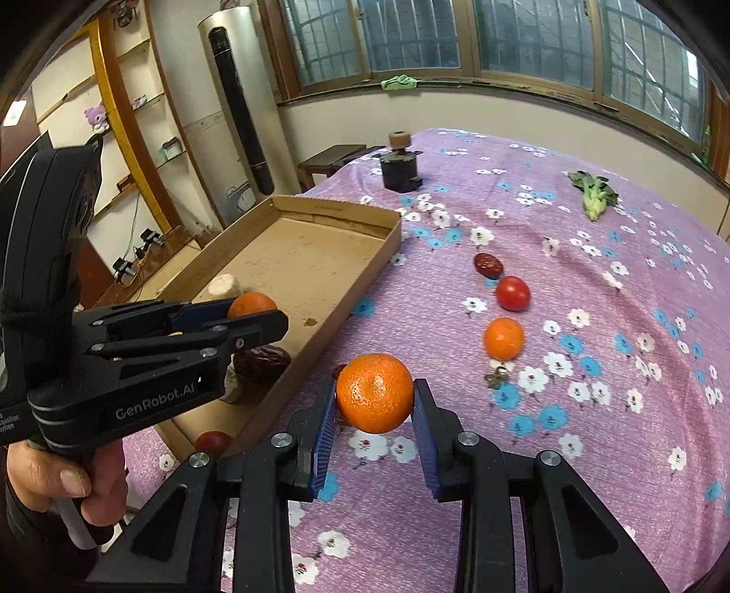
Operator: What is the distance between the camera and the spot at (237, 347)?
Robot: about 0.128 m
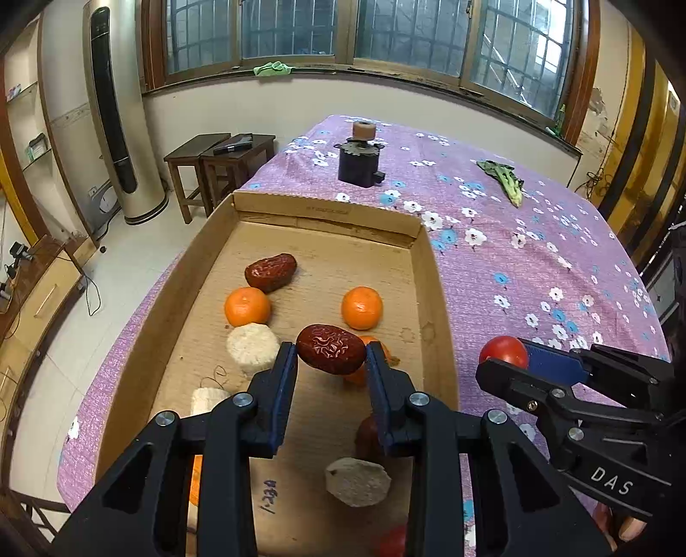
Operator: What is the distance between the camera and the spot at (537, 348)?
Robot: about 0.116 m
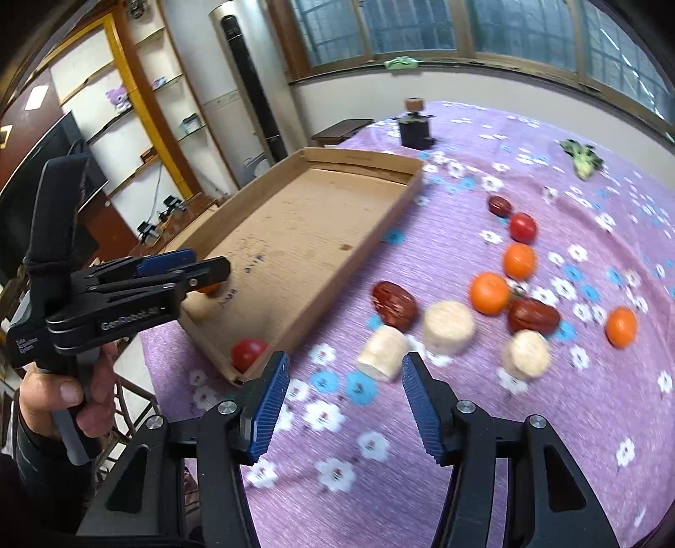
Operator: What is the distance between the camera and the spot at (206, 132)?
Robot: about 1.459 m
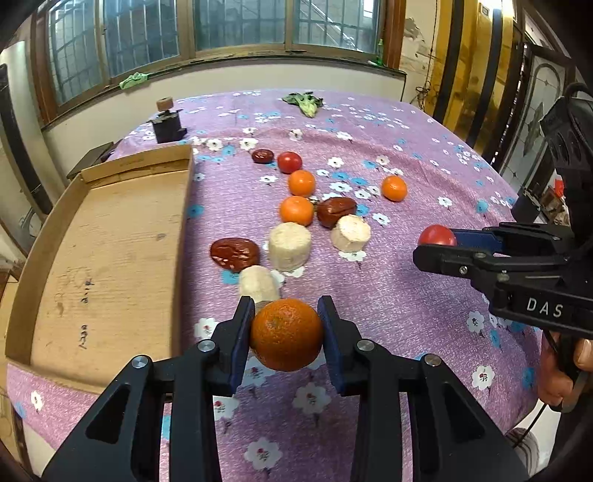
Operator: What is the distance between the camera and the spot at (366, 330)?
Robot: about 0.157 m
